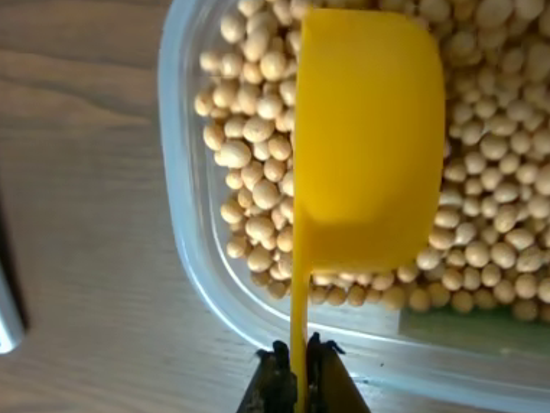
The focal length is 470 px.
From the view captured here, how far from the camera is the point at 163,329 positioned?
0.804 feet

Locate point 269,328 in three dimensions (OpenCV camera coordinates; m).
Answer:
(-0.002, 0.036, 0.136)

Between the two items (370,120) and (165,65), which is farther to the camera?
(165,65)

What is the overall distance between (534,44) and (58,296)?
25.3 cm

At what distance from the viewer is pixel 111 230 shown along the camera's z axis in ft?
0.763

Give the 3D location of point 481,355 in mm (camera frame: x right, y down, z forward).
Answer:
(55, 40, 122)

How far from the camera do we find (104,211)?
0.756 feet

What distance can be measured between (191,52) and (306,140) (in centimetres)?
4.2

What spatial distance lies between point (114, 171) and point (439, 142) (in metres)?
0.164

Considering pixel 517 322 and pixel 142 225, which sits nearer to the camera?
pixel 517 322

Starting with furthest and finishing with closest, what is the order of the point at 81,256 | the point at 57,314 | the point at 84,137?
the point at 57,314, the point at 81,256, the point at 84,137

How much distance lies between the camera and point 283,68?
0.121 m

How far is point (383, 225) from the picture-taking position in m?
0.098

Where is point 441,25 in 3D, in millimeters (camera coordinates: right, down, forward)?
(42, -45, 117)

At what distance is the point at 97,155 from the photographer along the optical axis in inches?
8.67

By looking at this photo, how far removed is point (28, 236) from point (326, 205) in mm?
214

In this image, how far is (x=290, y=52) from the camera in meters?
0.122

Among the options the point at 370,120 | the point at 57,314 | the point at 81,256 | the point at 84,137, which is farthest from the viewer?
the point at 57,314

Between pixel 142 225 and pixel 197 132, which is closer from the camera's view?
pixel 197 132

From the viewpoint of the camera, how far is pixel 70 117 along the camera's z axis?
0.218 meters

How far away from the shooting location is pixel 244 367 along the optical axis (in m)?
0.237

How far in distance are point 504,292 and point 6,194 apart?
0.782 ft
